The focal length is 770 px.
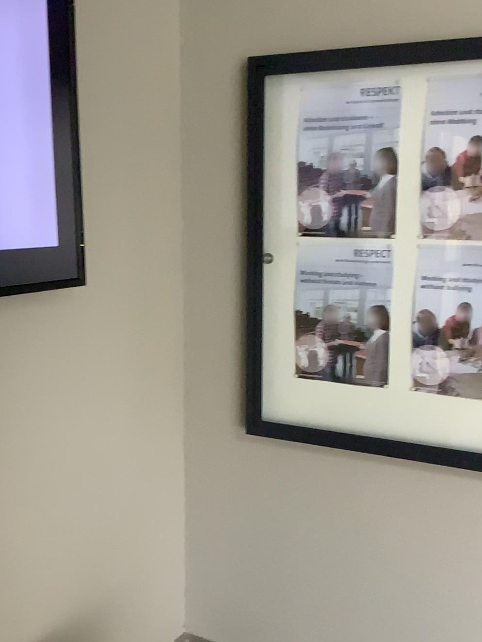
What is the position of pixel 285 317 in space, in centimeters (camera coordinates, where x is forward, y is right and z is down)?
(234, 13, -1)

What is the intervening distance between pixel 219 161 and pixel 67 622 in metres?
1.43

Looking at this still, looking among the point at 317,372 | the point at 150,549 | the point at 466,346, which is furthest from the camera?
the point at 150,549

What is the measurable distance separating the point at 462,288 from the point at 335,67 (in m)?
0.71

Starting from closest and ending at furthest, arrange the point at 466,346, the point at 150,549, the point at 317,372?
1. the point at 466,346
2. the point at 317,372
3. the point at 150,549

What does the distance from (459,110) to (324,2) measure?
490 millimetres

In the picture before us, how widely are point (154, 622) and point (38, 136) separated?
64.8 inches

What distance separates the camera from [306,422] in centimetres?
237

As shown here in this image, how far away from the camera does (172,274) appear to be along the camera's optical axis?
2453 mm

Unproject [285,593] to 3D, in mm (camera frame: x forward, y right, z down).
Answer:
(2507, 146, 900)

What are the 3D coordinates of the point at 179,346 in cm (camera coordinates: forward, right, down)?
(249, -20, 8)

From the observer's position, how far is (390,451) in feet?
7.38

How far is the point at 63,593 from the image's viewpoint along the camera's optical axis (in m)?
2.12

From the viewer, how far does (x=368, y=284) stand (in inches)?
87.8

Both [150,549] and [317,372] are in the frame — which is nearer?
[317,372]

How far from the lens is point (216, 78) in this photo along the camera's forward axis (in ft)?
7.76

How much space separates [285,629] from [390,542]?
52 centimetres

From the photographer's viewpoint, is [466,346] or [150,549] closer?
[466,346]

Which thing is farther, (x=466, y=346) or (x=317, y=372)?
(x=317, y=372)

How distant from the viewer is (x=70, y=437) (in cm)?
211

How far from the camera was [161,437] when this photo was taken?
8.23 feet

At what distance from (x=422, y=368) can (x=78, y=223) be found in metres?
1.03

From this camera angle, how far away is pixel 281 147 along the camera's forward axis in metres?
2.25
